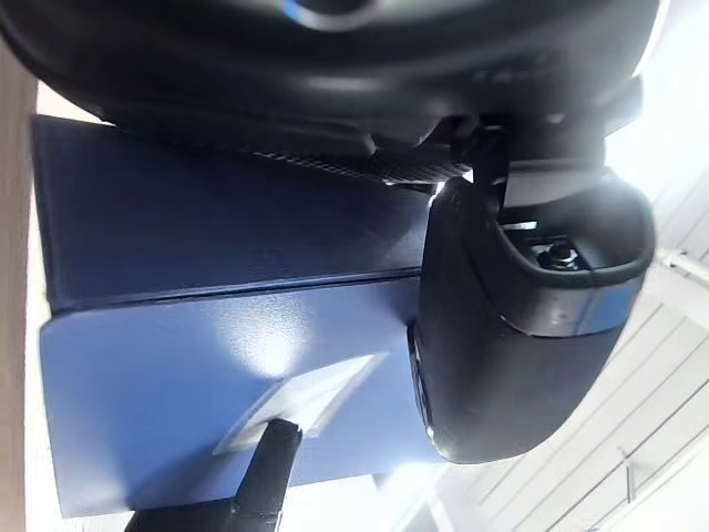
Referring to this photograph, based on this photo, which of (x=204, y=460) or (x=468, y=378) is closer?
(x=468, y=378)

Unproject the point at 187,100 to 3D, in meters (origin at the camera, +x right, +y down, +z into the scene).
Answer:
(-0.028, -0.028, 0.051)

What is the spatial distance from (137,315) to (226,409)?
41mm

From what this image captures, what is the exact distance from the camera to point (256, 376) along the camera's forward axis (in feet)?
0.30

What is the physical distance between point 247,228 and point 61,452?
3.13 inches

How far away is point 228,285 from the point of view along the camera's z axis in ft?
0.25

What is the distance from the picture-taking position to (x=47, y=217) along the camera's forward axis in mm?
75

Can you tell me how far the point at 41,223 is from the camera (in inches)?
2.91

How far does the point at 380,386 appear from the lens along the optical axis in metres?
0.11

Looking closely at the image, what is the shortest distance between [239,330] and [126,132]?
0.07 meters

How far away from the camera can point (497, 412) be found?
0.220ft

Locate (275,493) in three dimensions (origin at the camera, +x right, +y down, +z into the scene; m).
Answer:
(-0.026, 0.061, 0.095)

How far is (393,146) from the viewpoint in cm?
6.2

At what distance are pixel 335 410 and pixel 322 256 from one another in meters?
0.06

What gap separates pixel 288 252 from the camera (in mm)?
86

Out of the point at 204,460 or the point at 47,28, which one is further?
the point at 204,460

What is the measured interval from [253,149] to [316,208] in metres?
0.03

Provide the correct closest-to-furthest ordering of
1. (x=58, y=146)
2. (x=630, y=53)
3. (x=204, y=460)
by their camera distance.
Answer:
(x=630, y=53)
(x=58, y=146)
(x=204, y=460)

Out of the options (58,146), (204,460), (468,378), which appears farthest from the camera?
(204,460)

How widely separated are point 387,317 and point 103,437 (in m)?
0.08

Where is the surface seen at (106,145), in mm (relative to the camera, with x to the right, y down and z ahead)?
(-72, -38, 91)

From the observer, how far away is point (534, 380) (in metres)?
0.06

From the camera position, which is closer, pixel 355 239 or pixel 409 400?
pixel 355 239
